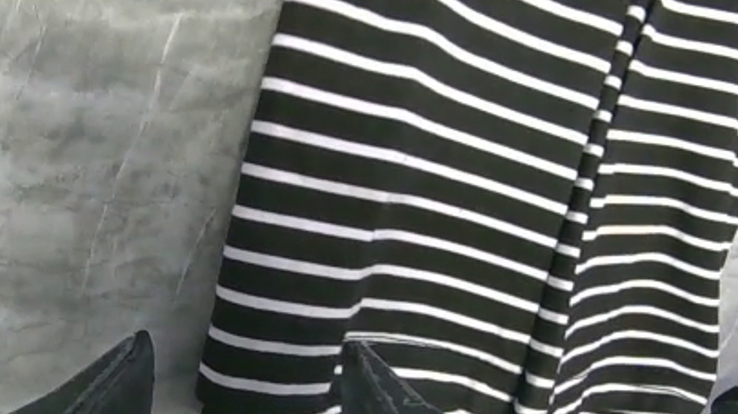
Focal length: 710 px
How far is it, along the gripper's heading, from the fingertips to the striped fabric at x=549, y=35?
3.4 inches.
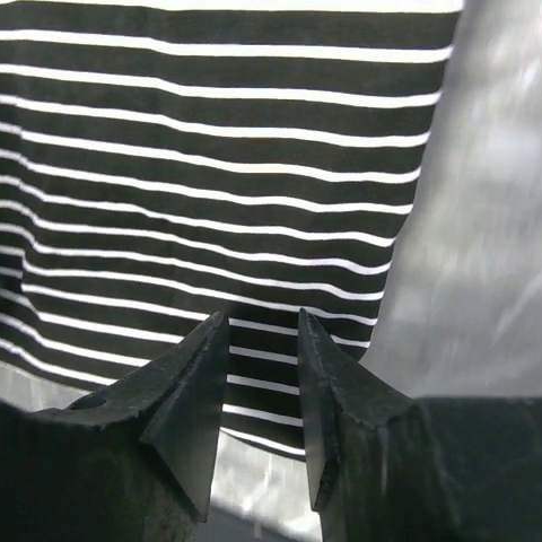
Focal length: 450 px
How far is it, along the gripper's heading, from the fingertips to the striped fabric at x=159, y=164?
1.5 inches.
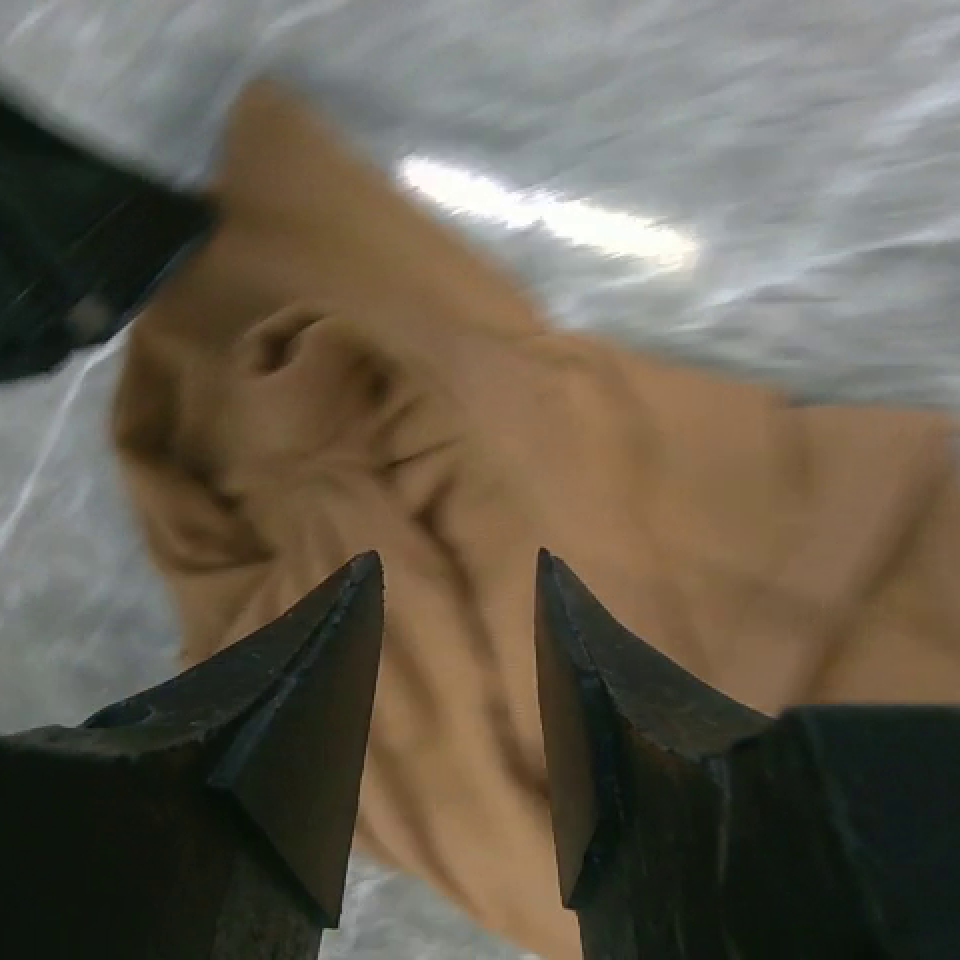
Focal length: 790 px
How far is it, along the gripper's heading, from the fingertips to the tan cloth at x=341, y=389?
3.7 inches.
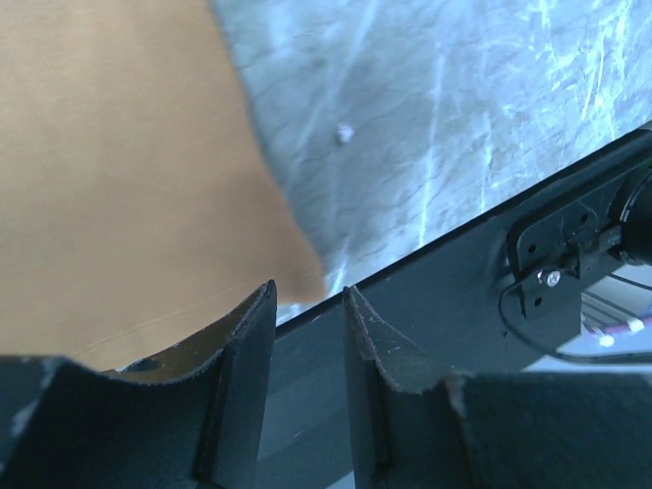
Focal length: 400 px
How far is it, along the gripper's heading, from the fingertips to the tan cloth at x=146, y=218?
1.1 inches.
